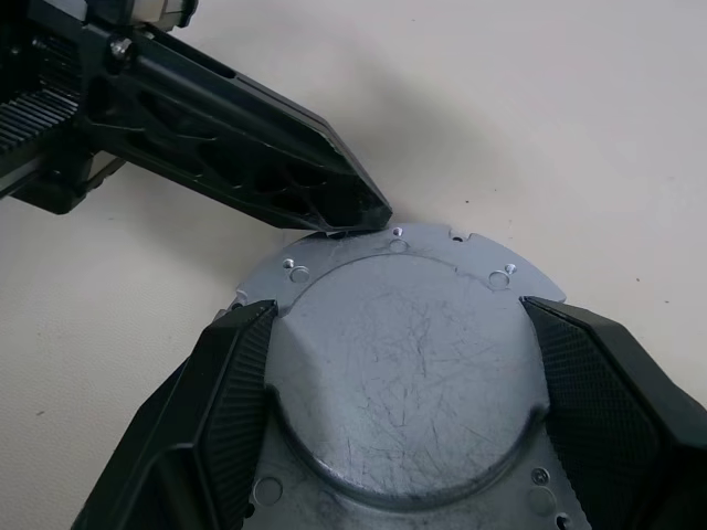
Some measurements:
From where this photo was taken, how far away is the surface at <393, 489>? Tell me briefly.
Answer: Somewhere near 0.074 m.
How far is the lid located at <398, 377> from where the picture was taken? Tell me briefly.
Answer: Close to 0.087 m.
The lid located at <398, 377> is how far from the surface at <513, 293>? Tell me briefly.
Answer: Close to 0.035 m.
depth check: the surface at <277, 306> vs the surface at <455, 490>, which is farther
Tell me briefly.
Answer: The surface at <277, 306>.
